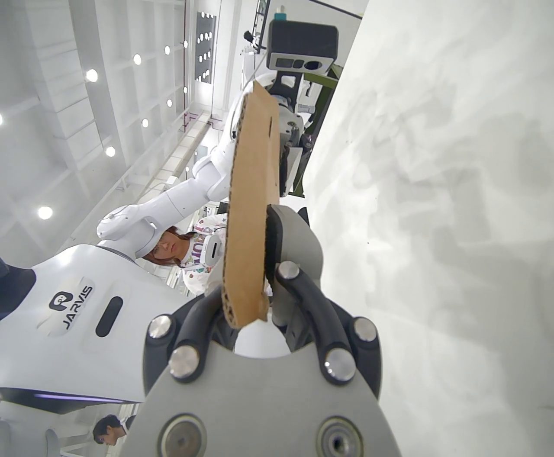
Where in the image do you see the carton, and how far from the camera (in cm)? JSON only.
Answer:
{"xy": [250, 195], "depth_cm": 8.9}

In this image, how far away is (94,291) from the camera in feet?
1.105

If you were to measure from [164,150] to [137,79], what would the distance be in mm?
1806

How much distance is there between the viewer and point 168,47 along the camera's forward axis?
4.749m

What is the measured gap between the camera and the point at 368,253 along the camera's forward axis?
31.7cm

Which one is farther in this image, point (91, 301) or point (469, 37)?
point (91, 301)

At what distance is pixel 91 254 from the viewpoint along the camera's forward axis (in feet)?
1.312

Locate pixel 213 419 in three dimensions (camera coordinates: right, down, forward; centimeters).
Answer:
(-1.4, 4.9, 4.6)

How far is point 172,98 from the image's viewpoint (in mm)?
5630

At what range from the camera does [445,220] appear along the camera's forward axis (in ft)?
0.651

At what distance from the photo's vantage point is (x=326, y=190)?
51.2cm

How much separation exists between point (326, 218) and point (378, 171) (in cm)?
18.9

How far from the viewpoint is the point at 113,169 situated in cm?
453.9

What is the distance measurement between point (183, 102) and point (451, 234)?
7.364 metres

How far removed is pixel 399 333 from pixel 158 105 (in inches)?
256.55

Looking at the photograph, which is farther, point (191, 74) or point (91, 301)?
point (191, 74)

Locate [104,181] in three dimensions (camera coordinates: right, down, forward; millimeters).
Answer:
(-3761, -743, 4413)

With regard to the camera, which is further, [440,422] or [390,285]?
[390,285]
